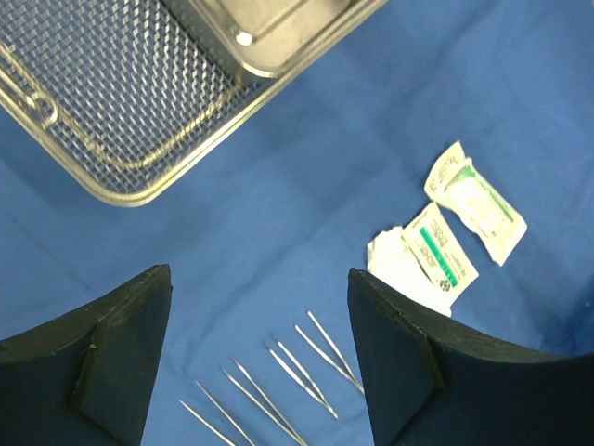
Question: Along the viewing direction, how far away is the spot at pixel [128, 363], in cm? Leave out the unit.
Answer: 10.0

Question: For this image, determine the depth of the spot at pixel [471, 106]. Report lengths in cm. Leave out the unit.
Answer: 40.7

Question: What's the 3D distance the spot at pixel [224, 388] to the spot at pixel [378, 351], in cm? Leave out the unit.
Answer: 23.0

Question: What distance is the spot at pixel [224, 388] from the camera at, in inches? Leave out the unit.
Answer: 12.0

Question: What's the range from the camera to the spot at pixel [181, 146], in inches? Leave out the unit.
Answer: 11.4

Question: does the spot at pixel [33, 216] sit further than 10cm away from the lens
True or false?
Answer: true

